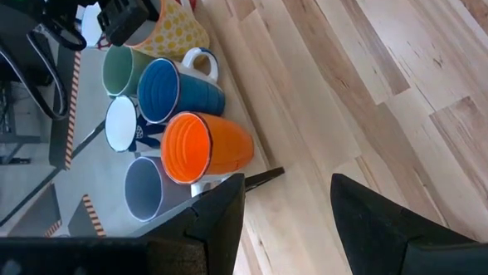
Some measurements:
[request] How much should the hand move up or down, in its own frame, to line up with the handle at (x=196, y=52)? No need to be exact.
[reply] Up: 42 millimetres
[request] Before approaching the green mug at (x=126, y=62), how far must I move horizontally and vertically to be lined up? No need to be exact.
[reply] Left: 237 millimetres, up: 25 millimetres
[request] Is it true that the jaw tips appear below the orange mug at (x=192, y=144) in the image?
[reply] Yes
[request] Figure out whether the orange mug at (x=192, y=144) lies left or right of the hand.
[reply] Left
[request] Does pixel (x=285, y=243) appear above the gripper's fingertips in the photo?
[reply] No
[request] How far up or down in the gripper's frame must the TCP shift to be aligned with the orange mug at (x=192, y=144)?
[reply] Down: 76 millimetres
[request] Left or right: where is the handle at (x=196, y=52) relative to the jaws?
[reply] Left
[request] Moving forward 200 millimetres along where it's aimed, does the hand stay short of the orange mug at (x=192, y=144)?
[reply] Yes
